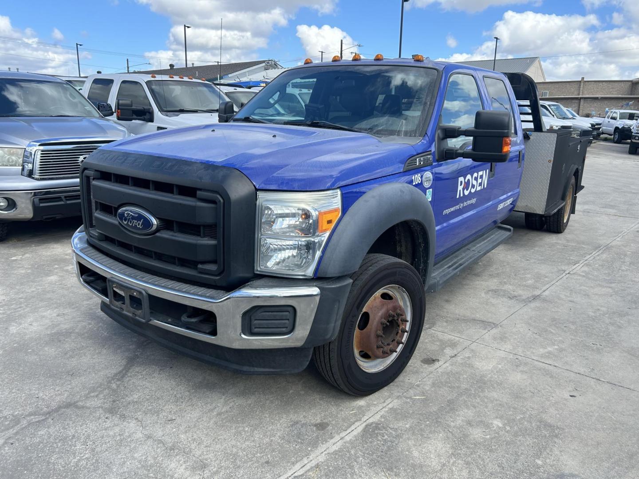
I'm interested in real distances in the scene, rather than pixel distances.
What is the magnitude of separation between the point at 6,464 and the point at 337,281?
1.73m

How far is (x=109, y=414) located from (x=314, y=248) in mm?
1455

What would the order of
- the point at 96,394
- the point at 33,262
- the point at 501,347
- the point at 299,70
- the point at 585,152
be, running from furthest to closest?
the point at 585,152 → the point at 33,262 → the point at 299,70 → the point at 501,347 → the point at 96,394

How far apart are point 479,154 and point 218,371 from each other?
2140mm

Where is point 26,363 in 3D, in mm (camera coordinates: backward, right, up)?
(-3209, -1854, -783)

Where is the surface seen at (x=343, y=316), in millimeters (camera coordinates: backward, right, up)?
(-2547, 119, -389)

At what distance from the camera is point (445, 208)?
359 cm

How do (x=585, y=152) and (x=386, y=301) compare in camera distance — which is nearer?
(x=386, y=301)

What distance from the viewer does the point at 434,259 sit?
3.57m

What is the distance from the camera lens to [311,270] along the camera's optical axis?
237 centimetres

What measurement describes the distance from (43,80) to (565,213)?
24.2 feet

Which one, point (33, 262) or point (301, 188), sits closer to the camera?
point (301, 188)

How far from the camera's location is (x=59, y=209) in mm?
5512

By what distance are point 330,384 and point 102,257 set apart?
59.4 inches

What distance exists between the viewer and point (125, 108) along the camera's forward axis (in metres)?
6.98

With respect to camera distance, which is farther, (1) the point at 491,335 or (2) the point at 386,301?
(1) the point at 491,335

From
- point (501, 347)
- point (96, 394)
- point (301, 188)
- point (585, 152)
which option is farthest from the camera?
point (585, 152)

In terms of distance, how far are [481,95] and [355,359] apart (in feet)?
8.78

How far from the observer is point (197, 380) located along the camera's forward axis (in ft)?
10.0

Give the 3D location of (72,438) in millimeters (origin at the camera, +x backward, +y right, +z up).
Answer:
(-2506, -1224, -984)

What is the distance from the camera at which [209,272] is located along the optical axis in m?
2.41

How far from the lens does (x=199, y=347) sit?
2.60m

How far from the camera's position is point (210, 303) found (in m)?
2.32
